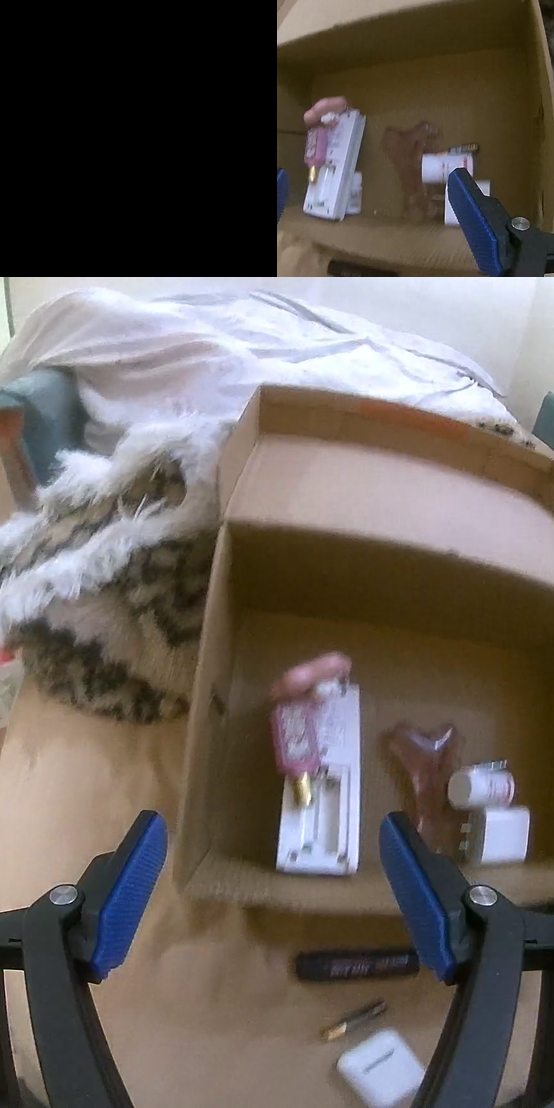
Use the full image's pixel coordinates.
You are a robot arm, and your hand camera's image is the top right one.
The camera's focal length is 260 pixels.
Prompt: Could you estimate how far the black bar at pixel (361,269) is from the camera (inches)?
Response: 10

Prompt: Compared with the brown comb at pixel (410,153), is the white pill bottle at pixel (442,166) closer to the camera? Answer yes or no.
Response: Yes.

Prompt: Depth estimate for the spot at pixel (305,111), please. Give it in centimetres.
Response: 32

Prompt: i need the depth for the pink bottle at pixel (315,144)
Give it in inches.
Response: 10

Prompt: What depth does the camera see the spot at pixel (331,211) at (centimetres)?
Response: 24

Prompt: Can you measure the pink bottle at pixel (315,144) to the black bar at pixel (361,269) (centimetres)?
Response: 15

